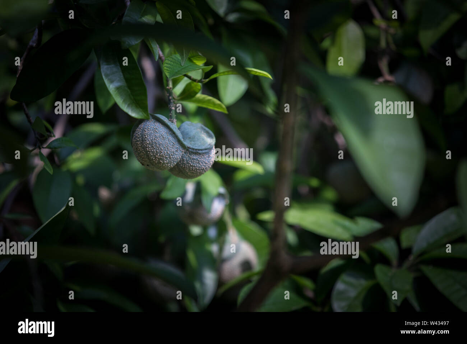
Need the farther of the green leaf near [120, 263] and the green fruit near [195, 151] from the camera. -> the green fruit
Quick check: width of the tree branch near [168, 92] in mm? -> 5 millimetres
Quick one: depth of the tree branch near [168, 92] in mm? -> 449 millimetres
